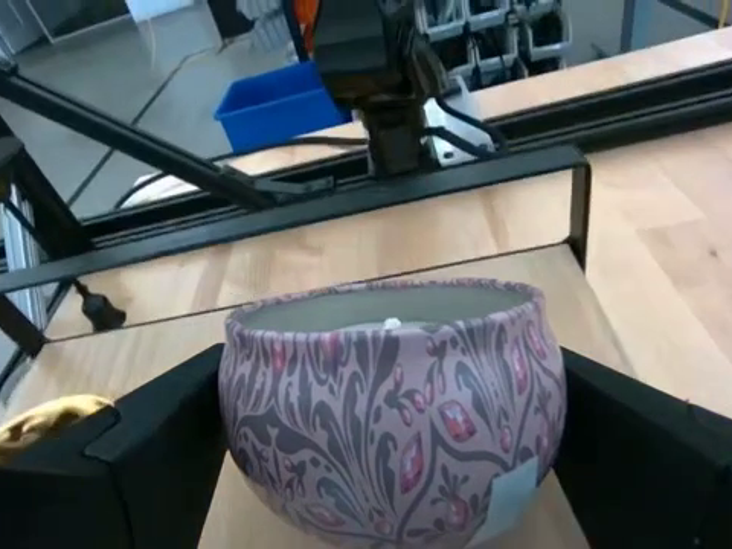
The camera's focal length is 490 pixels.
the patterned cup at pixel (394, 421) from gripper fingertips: 4.0 cm
